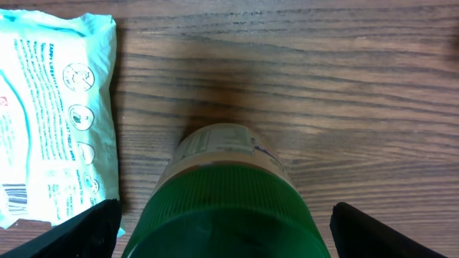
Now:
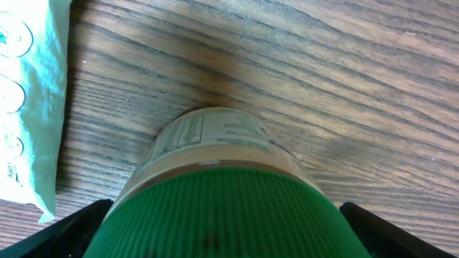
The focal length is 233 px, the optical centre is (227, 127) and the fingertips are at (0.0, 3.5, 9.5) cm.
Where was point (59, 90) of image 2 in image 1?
[112, 142]
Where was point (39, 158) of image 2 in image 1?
[108, 191]
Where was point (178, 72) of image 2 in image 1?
[188, 109]
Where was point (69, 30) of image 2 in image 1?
[110, 100]
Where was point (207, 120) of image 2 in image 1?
[212, 134]
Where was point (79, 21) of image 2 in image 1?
[116, 91]
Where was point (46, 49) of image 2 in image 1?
[101, 118]
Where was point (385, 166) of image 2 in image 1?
[374, 146]
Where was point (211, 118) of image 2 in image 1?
[215, 133]
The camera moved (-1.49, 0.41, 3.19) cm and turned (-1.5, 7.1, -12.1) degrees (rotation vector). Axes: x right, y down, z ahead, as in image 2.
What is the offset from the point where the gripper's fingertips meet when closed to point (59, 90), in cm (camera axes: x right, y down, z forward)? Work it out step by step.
Match in image 1: (112, 142)
Lens distortion: small
Without the rotation = (112, 142) rotated by (1.5, -7.1, 12.1) degrees = (74, 107)
Parallax in y = 107 - 90 = 17 px
Pixels from centre = 107 - 127 = -20 px
Depth = (focal length * move down - pixels from centre * move ahead) / parallax = (233 * 0.41 - (-20) * 3.19) / 17 = (95.53 - (-63.8)) / 17 = 159.33 / 17 = 9.4 cm
Right of the camera = (x - centre x) * depth / focal length = (59 - 227) * 9.4 / 233 = -6.8 cm
Down from the camera = (y - centre y) * depth / focal length = (90 - 127) * 9.4 / 233 = -1.5 cm
From the fingertips = (right, down, depth) - fingertips = (-6.8, -1.5, 9.4) - (0.0, 3.5, 9.5) = (-6.8, -5.0, -0.1) cm
Between the fingers? no
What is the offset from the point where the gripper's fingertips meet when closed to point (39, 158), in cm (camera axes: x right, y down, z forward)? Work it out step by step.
Match in image 1: (108, 191)
Lens distortion: small
Without the rotation = (108, 191) rotated by (1.5, -7.1, 12.1) degrees = (59, 158)
Parallax in x = 59 - 39 = 20 px
Pixels from centre = 59 - 227 = -168 px
Depth = (focal length * move right - pixels from centre * move ahead) / parallax = (233 * (-1.49) - (-168) * 3.19) / 20 = (-347.17 - (-535.92)) / 20 = 188.75 / 20 = 9.4 cm
Right of the camera = (x - centre x) * depth / focal length = (39 - 227) * 9.4 / 233 = -7.6 cm
Down from the camera = (y - centre y) * depth / focal length = (158 - 127) * 9.4 / 233 = 1.3 cm
From the fingertips = (right, down, depth) - fingertips = (-7.6, 1.3, 9.4) - (0.0, 3.5, 9.5) = (-7.6, -2.2, -0.1) cm
Between the fingers? no
